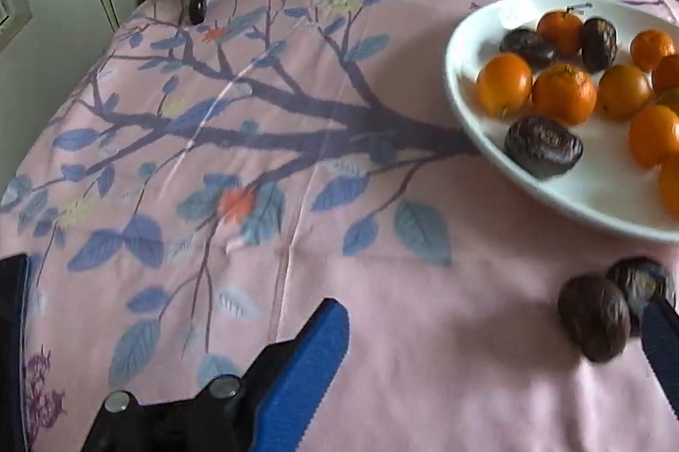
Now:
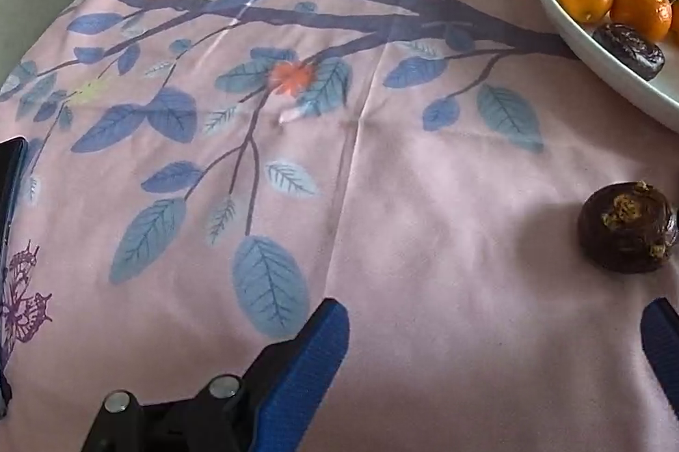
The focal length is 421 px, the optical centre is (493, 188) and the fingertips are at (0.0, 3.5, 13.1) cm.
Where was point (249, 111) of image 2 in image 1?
[202, 241]
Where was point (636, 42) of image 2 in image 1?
[549, 138]
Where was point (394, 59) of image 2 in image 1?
[322, 181]
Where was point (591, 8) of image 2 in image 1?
[507, 102]
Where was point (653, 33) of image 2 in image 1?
[574, 118]
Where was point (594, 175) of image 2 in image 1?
[503, 283]
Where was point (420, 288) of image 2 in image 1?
[341, 396]
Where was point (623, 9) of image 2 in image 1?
[542, 96]
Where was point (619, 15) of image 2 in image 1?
[539, 102]
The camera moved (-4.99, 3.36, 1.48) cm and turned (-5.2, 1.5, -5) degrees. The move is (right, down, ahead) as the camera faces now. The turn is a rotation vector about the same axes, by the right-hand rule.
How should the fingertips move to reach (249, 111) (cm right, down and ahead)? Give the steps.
Same point in image 1: (202, 241)
Lens distortion: too large to triangulate
Depth: about 17.2 cm
Right of the camera: about -11.5 cm
Down from the camera: about -3.6 cm
From the fingertips = (right, down, depth) - fingertips = (-11.5, -3.6, 17.2) - (0.0, 3.5, 13.1) = (-11.5, -7.1, 4.1) cm
Is that point where the fingertips would close? no
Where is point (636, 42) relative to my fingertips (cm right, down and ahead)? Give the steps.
Same point in image 1: (549, 138)
Lens distortion: too large to triangulate
Depth: about 21.1 cm
Right of the camera: about 7.9 cm
Down from the camera: about -8.0 cm
From the fingertips = (right, down, depth) - fingertips = (7.9, -8.0, 21.1) - (0.0, 3.5, 13.1) = (7.9, -11.5, 8.0) cm
Is that point where the fingertips would close? no
